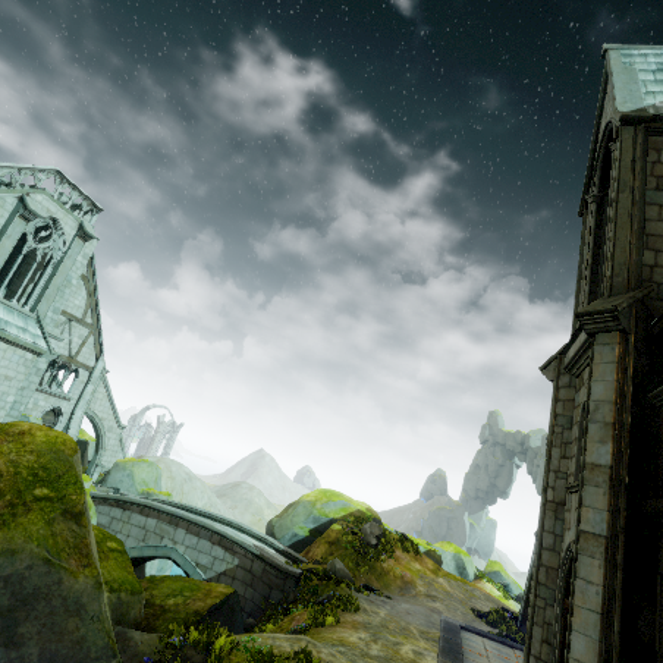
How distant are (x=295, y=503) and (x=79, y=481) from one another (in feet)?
67.9

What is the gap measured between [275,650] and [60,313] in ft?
79.3

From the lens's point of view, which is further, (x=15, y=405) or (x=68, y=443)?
(x=15, y=405)

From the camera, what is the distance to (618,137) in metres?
12.0

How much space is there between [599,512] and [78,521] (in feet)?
31.2

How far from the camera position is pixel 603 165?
14.6 m

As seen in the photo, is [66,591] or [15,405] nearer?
[66,591]

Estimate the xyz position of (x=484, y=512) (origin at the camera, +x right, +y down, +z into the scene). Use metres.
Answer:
(24.99, 29.12, 80.07)

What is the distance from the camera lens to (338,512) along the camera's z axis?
28502 mm

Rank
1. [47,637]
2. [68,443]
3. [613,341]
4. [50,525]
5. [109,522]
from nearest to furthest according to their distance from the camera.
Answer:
[47,637] → [50,525] → [613,341] → [68,443] → [109,522]

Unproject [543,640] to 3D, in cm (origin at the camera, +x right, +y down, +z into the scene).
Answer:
(486, 701, 1153)

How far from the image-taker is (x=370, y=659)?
12.9 m

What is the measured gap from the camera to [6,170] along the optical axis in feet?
63.8

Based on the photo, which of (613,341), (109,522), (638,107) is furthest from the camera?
(109,522)

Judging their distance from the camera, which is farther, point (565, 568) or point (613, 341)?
point (565, 568)

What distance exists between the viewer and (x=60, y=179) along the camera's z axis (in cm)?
2198

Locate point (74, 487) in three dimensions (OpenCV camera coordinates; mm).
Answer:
(-5114, 3040, 9546)

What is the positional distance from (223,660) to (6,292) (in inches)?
859

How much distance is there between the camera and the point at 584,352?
11822mm

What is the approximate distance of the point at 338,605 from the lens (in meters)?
17.4

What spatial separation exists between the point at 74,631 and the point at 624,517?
936cm

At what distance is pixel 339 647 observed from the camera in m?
13.4

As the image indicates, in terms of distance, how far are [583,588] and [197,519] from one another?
17590 mm
